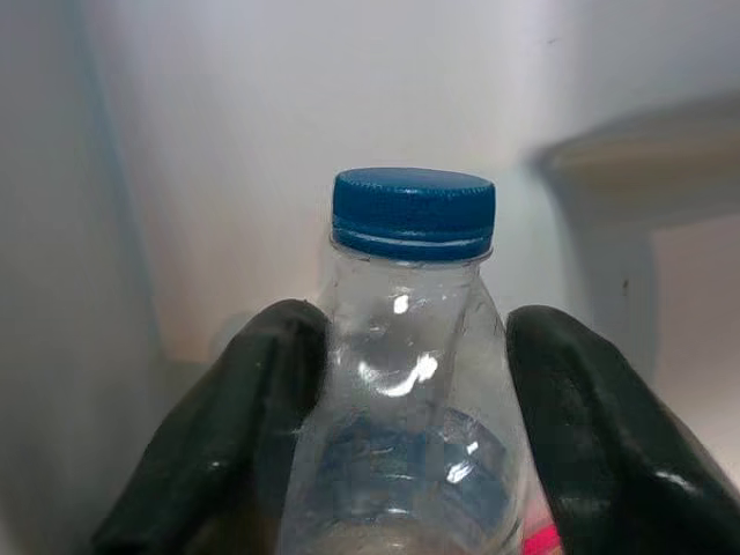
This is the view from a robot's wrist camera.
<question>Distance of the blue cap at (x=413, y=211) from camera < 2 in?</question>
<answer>nope</answer>
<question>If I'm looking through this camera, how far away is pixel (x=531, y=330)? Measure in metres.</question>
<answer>0.085</answer>
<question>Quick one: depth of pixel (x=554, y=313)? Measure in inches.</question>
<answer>3.4</answer>
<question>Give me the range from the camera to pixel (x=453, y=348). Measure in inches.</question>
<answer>4.0</answer>
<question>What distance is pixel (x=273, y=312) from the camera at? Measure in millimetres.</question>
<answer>87</answer>
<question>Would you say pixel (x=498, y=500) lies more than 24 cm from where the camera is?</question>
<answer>nope</answer>
